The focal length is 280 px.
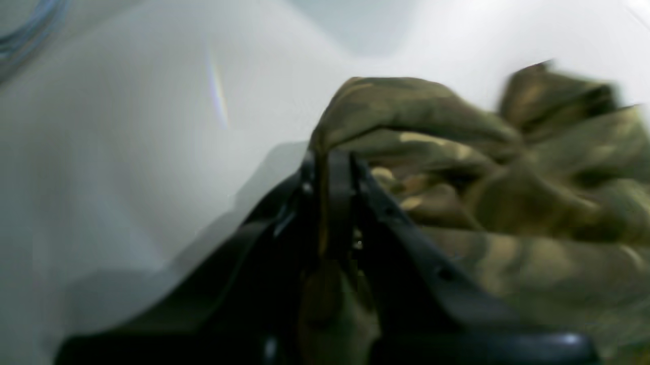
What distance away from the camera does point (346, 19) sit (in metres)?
0.24

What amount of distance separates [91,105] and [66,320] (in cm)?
15.2

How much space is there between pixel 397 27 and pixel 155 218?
25.5cm

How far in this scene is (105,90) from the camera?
0.683ft

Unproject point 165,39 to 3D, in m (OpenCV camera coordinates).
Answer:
(-0.134, -0.118, 0.221)

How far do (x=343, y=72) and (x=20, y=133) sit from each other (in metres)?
0.25

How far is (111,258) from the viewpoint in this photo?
0.19 m

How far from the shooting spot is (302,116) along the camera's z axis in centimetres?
22.2

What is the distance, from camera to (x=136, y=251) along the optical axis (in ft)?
0.63

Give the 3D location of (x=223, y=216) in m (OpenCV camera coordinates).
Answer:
(-0.078, 0.023, 0.201)

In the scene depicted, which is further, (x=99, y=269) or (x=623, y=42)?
(x=623, y=42)

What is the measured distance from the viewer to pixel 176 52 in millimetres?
220

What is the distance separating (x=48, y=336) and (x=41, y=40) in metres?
0.22

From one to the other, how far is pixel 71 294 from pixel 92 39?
0.630 ft

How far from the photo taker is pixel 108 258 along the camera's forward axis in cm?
18.8

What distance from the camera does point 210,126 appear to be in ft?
0.70

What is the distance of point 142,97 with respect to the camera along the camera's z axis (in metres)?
0.21

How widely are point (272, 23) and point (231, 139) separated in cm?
11.0

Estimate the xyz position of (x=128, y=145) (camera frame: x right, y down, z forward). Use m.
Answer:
(-0.150, -0.029, 0.203)
